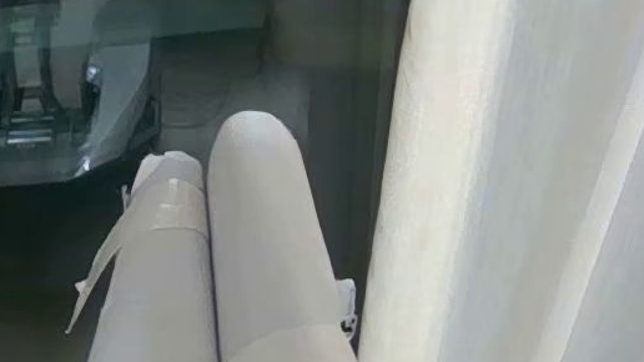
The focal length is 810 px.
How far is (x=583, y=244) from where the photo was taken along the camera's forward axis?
84.3 cm

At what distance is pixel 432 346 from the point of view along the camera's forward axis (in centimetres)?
97.7

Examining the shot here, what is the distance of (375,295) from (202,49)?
12.67 inches

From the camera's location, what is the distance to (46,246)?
39.12 inches

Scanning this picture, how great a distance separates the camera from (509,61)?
78.1 centimetres

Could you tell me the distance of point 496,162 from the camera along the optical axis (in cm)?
85.0

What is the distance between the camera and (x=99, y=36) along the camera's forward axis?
833 millimetres

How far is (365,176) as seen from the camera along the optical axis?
3.297 ft

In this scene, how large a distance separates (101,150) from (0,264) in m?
0.230

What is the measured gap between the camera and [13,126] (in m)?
0.879

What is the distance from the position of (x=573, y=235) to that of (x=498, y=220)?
0.252 feet

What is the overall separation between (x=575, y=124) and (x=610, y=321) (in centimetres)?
35.6

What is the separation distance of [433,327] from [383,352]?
6.9cm

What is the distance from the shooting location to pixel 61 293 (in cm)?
104.4

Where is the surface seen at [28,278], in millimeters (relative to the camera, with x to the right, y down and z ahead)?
(-394, 132, 1021)

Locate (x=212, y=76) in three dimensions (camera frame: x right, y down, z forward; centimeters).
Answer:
(-12.3, -11.5, 89.0)

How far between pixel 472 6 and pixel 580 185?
222mm

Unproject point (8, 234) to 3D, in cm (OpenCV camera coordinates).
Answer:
(-40.1, 6.8, 97.0)
